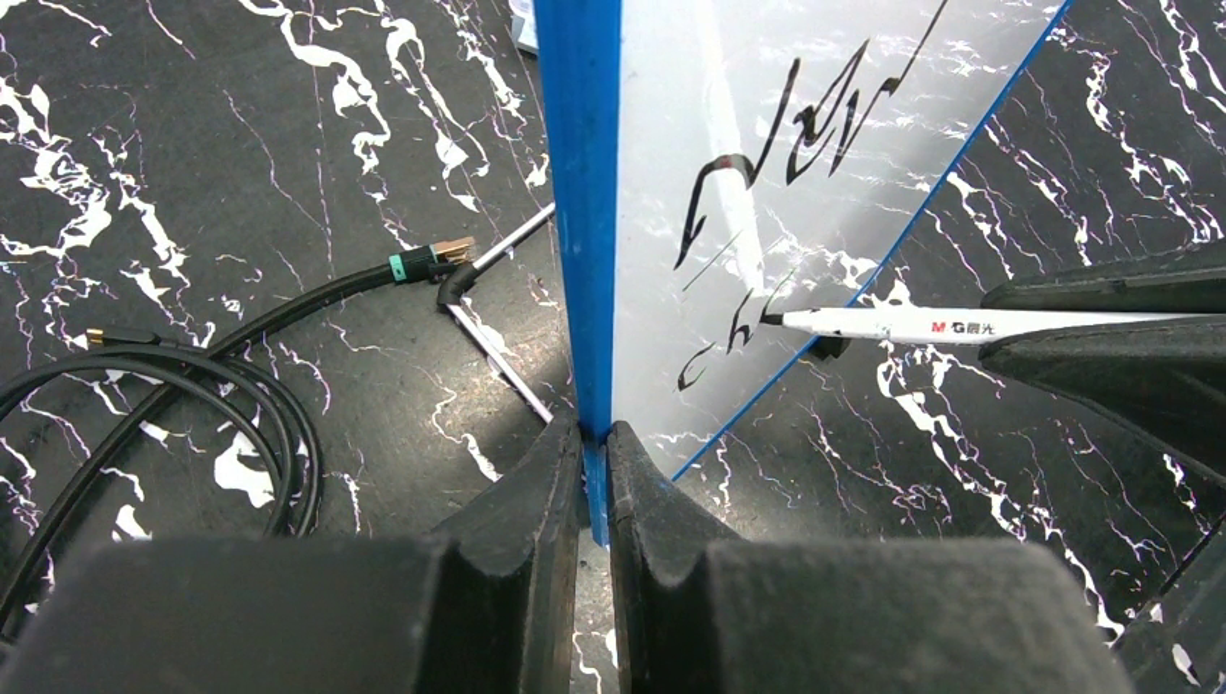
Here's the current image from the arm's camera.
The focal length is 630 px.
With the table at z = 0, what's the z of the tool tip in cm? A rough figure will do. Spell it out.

Seventeen centimetres

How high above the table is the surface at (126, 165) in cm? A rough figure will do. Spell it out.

Zero centimetres

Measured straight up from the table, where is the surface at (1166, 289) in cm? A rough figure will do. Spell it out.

Twenty-one centimetres

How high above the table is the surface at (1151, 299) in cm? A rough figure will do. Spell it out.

Twenty-one centimetres

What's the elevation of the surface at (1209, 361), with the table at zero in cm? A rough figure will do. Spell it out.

Twenty-two centimetres

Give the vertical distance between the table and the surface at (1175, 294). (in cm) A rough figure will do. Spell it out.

Twenty-one centimetres

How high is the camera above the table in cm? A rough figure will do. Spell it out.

Thirty-two centimetres

